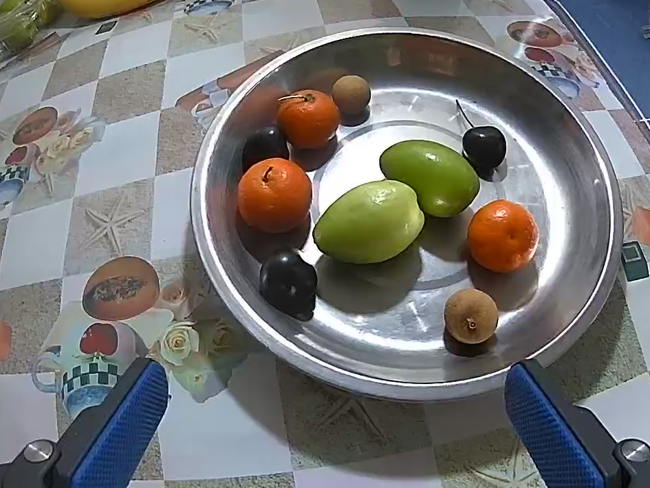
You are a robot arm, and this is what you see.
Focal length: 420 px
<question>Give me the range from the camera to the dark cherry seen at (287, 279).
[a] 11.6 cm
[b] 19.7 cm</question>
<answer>[b]</answer>
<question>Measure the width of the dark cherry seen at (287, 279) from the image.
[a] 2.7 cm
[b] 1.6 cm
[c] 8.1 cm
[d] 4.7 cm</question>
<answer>[a]</answer>
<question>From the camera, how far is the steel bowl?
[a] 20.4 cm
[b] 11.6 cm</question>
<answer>[a]</answer>
